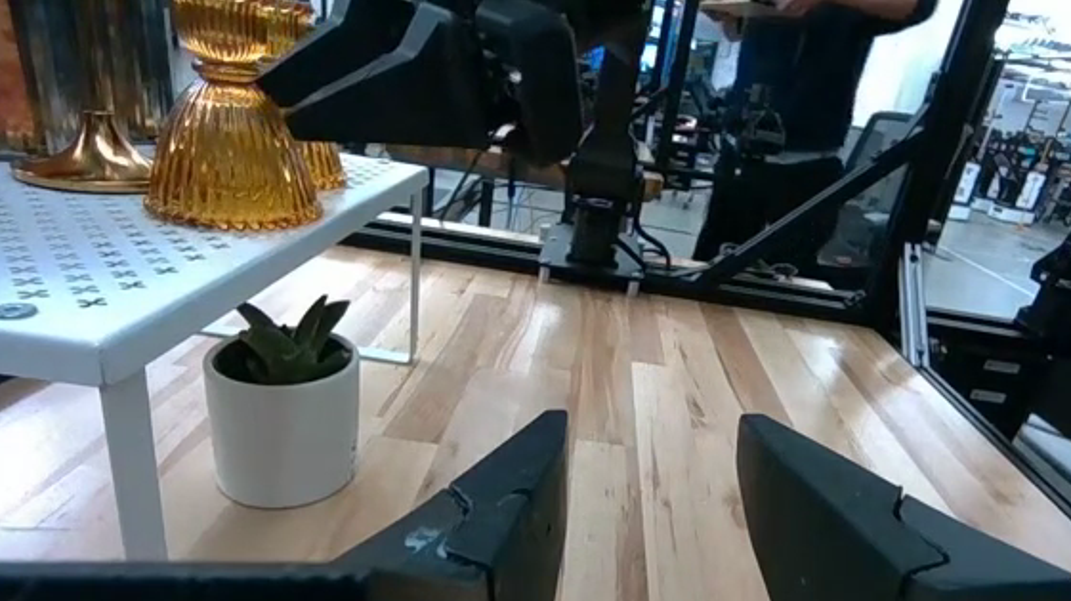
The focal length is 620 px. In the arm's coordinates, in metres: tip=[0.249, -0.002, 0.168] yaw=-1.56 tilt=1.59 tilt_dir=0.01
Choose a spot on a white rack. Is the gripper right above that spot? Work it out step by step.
White rack: pixel (123, 283)
Where the gripper would land: below the picture
Error right in the picture ≈ -0.168 m
Error up in the picture ≈ 0.100 m
Picture right, in the arm's axes = (cos(yaw), sin(yaw)) = (cos(-1.56), sin(-1.56)) = (0.011, -1.000)
Picture up, in the arm's axes = (-sin(yaw), cos(yaw)) = (1.000, 0.011)
Move = error right × picture right + error up × picture up = -0.168 × (0.011, -1.000) + 0.100 × (1.000, 0.011) = (0.098, 0.169) m
Target = tip + move = (0.249, -0.002) + (0.098, 0.169) = (0.347, 0.167) m
Length of the move = √(0.098² + 0.169²) = 0.195 m
Lined up (within 0.02 m)? 0.195 ≥ 0.02, so no
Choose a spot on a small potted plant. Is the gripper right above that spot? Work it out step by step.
Small potted plant: pixel (281, 395)
Where the gripper would land: below the picture
Error right in the picture ≈ -0.159 m
Error up in the picture ≈ 0.187 m
Picture right, in the arm's axes = (cos(yaw), sin(yaw)) = (cos(-1.56), sin(-1.56)) = (0.011, -1.000)
Picture up, in the arm's axes = (-sin(yaw), cos(yaw)) = (1.000, 0.011)
Move = error right × picture right + error up × picture up = -0.159 × (0.011, -1.000) + 0.187 × (1.000, 0.011) = (0.185, 0.161) m
Target = tip + move = (0.249, -0.002) + (0.185, 0.161) = (0.434, 0.159) m
Length of the move = √(0.185² + 0.161²) = 0.245 m
Lined up (within 0.02 m)? 0.245 ≥ 0.02, so no
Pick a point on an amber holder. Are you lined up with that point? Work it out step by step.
Amber holder: pixel (233, 138)
Where the gripper would land: below the picture
Error right in the picture ≈ -0.173 m
Error up in the picture ≈ 0.176 m
Picture right, in the arm's axes = (cos(yaw), sin(yaw)) = (cos(-1.56), sin(-1.56)) = (0.011, -1.000)
Picture up, in the arm's axes = (-sin(yaw), cos(yaw)) = (1.000, 0.011)
Move = error right × picture right + error up × picture up = -0.173 × (0.011, -1.000) + 0.176 × (1.000, 0.011) = (0.174, 0.175) m
Target = tip + move = (0.249, -0.002) + (0.174, 0.175) = (0.423, 0.173) m
Length of the move = √(0.174² + 0.175²) = 0.247 m
Lined up (within 0.02 m)? 0.247 ≥ 0.02, so no
